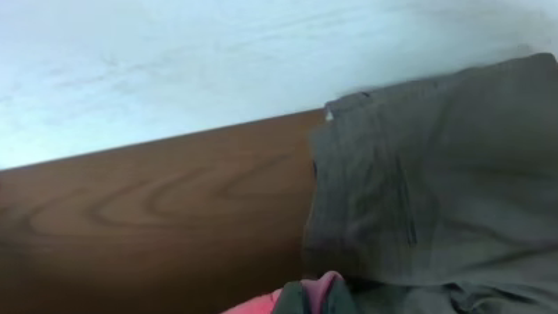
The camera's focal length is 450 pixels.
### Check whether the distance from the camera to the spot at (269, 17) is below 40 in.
Yes.

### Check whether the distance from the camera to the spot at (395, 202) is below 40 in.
Yes.

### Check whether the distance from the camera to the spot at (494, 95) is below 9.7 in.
No.

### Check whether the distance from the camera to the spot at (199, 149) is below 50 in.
Yes.

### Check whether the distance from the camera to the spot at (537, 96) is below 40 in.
Yes.

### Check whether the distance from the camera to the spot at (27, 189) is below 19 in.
No.

